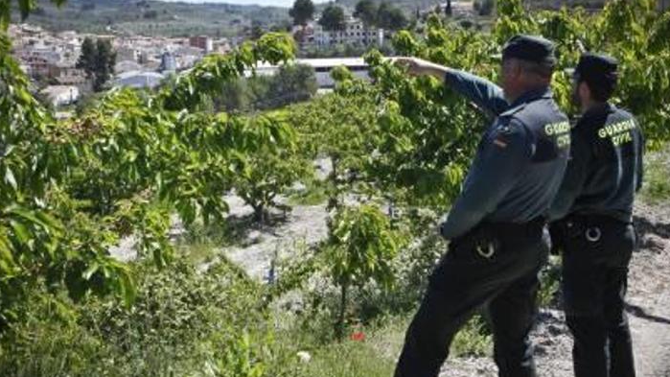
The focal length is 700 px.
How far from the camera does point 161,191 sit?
3913 millimetres

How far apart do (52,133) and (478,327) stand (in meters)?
4.01

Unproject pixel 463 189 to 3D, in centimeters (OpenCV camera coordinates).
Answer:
(65, 1, 357)

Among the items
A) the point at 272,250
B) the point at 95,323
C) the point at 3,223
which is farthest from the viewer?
the point at 272,250

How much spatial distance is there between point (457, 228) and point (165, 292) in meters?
4.29

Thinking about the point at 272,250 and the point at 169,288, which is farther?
the point at 272,250

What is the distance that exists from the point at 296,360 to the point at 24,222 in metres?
2.71

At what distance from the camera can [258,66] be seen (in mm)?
5316

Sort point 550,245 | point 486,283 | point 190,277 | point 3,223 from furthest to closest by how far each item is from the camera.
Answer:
point 190,277 → point 550,245 → point 486,283 → point 3,223

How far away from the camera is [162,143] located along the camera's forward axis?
3.98 m

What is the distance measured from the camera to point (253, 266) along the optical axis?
14.9m

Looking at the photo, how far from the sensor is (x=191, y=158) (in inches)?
167

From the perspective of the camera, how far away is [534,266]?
3778 mm

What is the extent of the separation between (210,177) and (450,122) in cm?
397

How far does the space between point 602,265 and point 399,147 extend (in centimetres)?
341

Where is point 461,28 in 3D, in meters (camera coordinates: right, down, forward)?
(1.72, -2.18, 9.59)

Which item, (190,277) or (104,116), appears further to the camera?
(190,277)

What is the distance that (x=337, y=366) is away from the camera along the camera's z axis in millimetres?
5068

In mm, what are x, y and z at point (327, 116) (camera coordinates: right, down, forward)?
(-348, -3191, 30961)

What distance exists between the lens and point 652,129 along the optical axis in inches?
432

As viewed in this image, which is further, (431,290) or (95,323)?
(95,323)

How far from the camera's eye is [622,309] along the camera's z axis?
4.53 metres

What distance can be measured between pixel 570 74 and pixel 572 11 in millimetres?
3935
